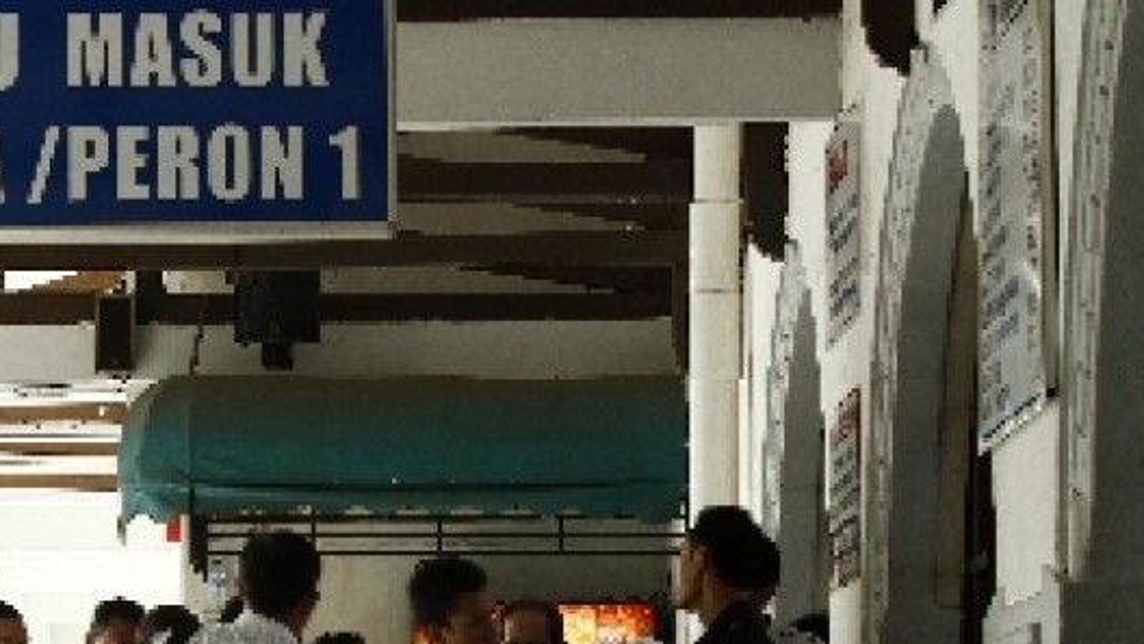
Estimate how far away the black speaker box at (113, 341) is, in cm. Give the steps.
Opposite edges: (116, 294), (116, 377)
Physical size ≈ 39.7 cm
Size in pixels = 377 - 294 = 83 px
Focal length ≈ 5100 px
Distance = focal length * physical size / size in pixels = 5100 * 39.7 / 83 = 2439.4 cm
